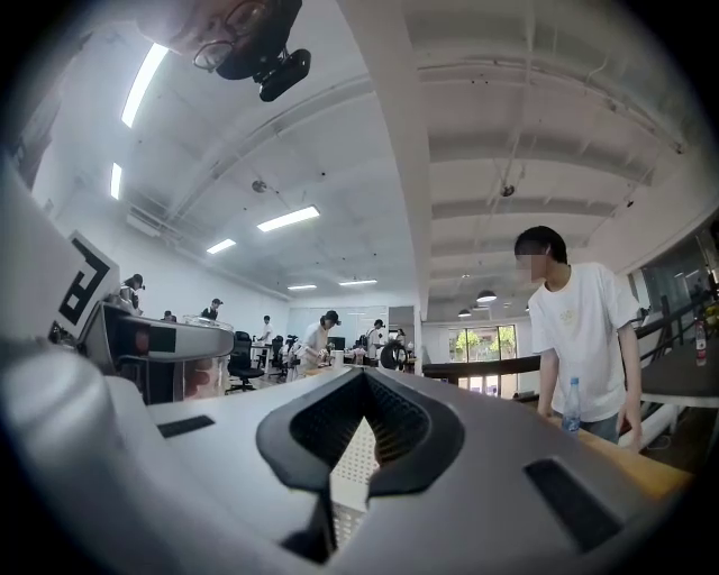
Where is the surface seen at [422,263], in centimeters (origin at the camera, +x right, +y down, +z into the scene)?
(80.7, -30.7, 217.7)

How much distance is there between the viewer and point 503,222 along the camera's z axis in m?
3.296

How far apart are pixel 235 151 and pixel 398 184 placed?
2.682 meters

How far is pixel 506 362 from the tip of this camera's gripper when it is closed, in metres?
1.170

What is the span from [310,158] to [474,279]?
6444 millimetres

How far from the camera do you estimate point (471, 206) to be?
310.8 cm

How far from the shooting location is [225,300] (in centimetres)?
481.4

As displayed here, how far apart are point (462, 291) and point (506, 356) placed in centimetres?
301.9

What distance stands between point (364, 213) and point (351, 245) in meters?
1.323

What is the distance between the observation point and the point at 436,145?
1.942 m

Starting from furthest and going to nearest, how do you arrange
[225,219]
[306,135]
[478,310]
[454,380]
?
[478,310] > [225,219] > [306,135] > [454,380]

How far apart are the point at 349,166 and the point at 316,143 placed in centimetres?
64.9

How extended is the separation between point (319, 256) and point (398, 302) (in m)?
3.051

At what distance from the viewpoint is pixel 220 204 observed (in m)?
2.982

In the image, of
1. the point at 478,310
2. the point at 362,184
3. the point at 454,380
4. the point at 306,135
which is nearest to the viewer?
the point at 454,380

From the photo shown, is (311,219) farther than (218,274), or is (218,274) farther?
(218,274)

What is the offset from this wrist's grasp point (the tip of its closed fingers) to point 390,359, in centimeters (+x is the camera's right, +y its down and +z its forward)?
(17.4, 38.7, 85.2)

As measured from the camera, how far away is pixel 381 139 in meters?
1.957

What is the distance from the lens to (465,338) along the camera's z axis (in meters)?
5.613

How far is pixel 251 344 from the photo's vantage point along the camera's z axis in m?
2.892

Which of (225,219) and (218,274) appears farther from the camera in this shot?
(218,274)

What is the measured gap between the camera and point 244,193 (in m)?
2.809

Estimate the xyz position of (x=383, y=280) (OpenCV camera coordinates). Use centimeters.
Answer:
(77.1, -22.2, 610.1)

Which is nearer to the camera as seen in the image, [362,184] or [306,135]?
[306,135]

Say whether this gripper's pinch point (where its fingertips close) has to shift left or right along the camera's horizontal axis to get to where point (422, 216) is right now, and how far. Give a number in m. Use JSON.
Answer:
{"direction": "right", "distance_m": 0.525}

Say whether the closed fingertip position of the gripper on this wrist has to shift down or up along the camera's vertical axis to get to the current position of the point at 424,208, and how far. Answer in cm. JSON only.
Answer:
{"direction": "up", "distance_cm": 68.5}

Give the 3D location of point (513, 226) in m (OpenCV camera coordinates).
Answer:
(3.846, -1.527, 3.330)
